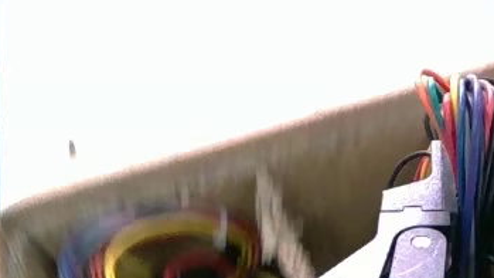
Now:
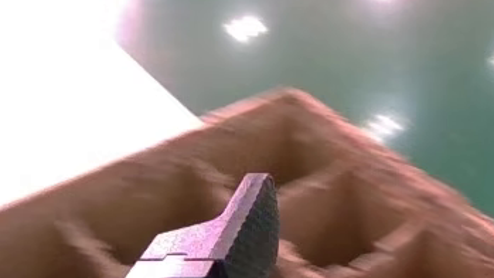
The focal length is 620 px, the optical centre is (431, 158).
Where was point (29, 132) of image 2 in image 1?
[341, 4]
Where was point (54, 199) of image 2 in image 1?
[433, 99]
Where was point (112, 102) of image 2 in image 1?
out of view
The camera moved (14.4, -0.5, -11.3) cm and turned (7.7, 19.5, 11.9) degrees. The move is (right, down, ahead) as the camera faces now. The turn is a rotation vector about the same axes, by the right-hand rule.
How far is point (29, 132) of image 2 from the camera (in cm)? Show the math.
Match in image 1: (341, 4)
Lens distortion: too large to triangulate
Depth: about 81.9 cm
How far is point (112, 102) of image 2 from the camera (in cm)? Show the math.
Match in image 1: out of view, so can't triangulate
Depth: about 88.4 cm
